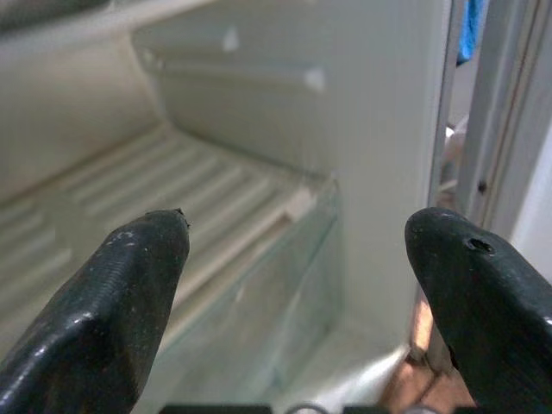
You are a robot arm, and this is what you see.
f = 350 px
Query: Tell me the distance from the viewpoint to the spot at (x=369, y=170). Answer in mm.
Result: ~296 mm
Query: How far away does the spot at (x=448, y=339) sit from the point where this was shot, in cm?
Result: ~8.2 cm
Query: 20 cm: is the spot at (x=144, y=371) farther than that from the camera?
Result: no
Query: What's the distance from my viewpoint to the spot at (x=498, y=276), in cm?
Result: ~6.5 cm
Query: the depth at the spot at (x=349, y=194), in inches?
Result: ~12.7 in
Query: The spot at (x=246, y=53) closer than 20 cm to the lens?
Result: no
